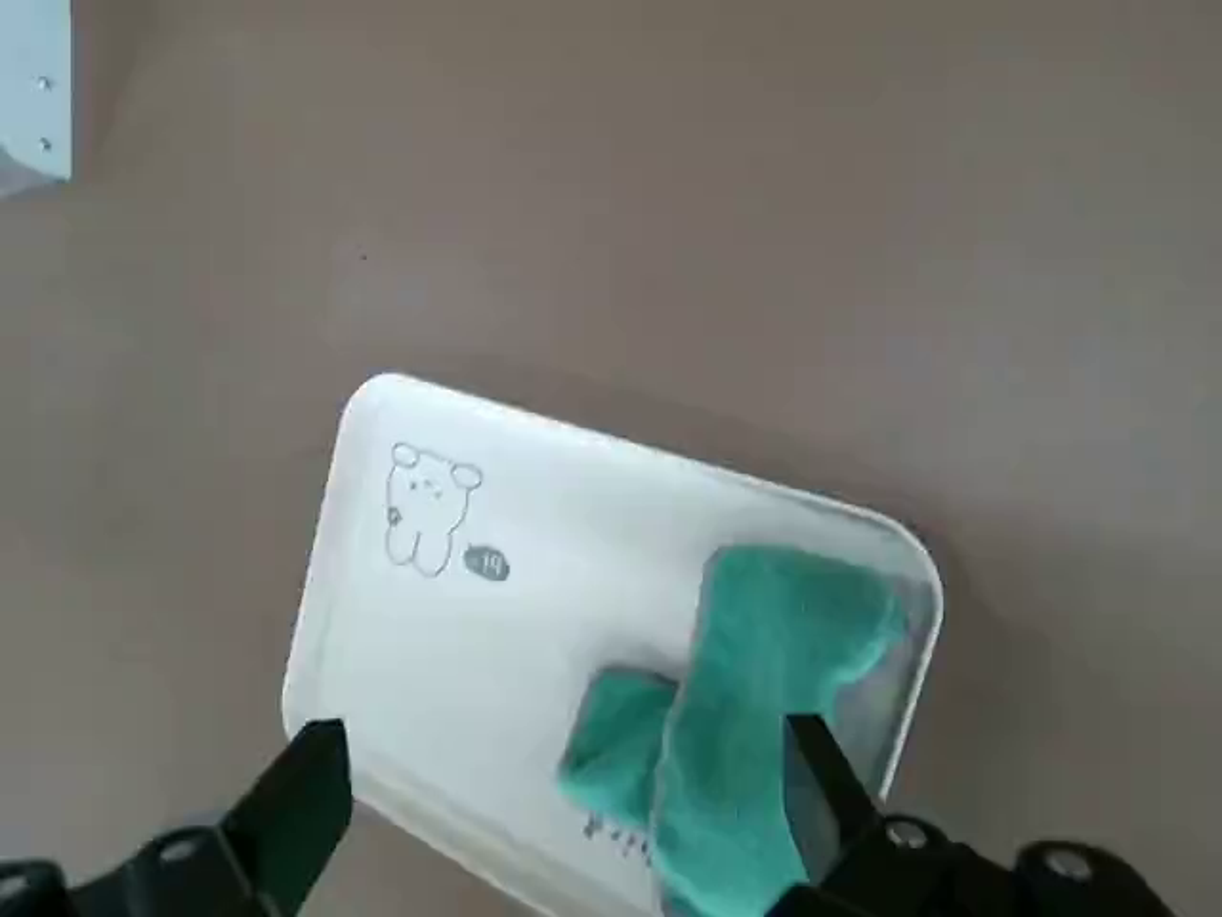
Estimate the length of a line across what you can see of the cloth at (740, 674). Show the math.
True size ≈ 14.8 cm
Endpoints: (661, 881), (789, 547)
Size in pixels = √((789 − 661)² + (881 − 547)²) = 358 px
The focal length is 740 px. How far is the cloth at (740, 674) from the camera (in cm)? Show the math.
Depth = focal length × true size ÷ size in pixels = 740 × 14.8 ÷ 358 = 30.6 cm
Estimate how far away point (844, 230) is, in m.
0.30
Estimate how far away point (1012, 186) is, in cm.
27.6
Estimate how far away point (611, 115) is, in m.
0.35
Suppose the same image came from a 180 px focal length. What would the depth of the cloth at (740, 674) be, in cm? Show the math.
Depth = focal length × true size ÷ size in pixels = 180 × 14.8 ÷ 358 = 7.4 cm
